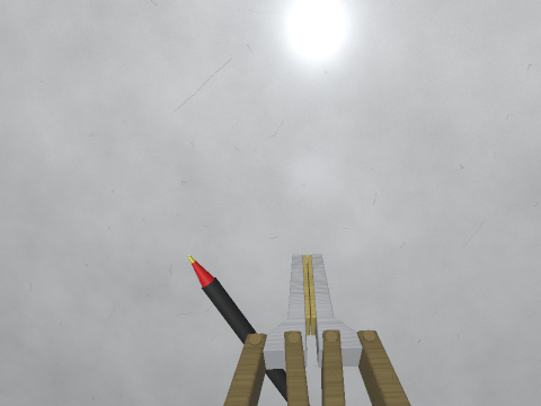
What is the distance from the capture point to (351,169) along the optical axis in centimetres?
15.0

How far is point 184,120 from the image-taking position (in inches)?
6.40

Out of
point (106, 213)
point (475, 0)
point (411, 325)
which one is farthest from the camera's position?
point (106, 213)

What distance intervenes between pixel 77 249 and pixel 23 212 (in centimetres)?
4.0

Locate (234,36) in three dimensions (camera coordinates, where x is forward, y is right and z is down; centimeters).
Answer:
(14.8, -1.7, -8.4)

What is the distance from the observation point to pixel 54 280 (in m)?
0.203

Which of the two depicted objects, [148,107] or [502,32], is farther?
[148,107]

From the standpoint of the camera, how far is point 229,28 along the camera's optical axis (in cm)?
14.8

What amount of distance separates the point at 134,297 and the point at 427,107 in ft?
0.668

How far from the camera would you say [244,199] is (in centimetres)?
16.5

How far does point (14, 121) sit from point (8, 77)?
0.024 m

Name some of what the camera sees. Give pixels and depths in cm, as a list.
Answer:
- pen [234,318]: 17.3 cm

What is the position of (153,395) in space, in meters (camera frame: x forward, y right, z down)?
(0.209, -0.079, 0.132)

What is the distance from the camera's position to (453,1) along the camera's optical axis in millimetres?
124

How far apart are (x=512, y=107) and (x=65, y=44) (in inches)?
9.10

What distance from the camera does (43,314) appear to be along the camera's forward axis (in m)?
0.211

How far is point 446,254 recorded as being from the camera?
148 millimetres

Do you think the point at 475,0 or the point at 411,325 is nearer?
the point at 475,0
